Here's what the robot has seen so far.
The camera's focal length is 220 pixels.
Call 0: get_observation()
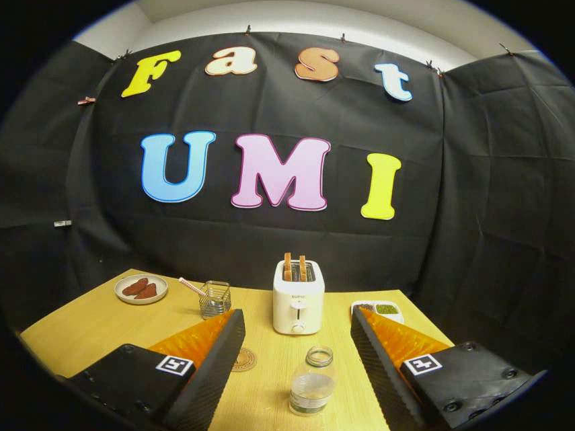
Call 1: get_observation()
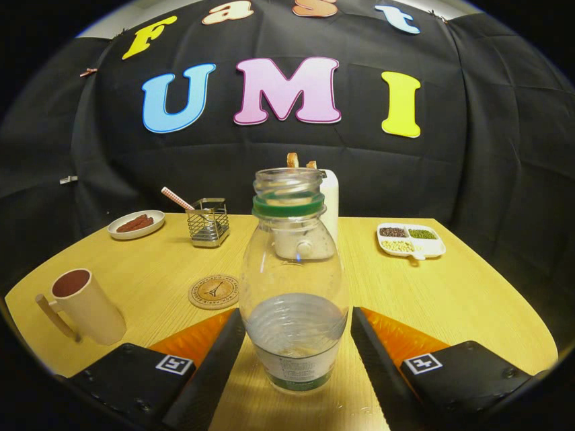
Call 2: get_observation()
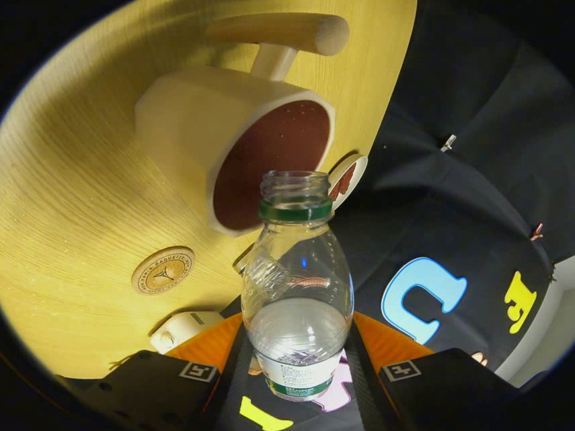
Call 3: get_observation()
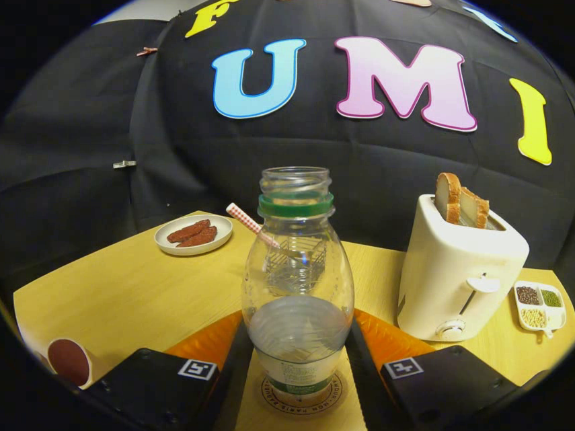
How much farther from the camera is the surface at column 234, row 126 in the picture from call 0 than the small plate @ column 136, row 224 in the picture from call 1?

0.20 m.

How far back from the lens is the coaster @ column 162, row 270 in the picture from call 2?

0.24 m.

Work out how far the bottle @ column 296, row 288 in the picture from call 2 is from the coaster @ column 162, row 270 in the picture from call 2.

0.22 m.

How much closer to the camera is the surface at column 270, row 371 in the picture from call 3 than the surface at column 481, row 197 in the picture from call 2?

0.63 m.

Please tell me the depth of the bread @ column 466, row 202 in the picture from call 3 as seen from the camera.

0.22 m.

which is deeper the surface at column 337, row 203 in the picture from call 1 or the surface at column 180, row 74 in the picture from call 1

The surface at column 180, row 74 in the picture from call 1.

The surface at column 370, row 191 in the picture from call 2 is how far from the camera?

0.81 m.

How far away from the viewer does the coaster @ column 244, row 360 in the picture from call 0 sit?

0.37 m.

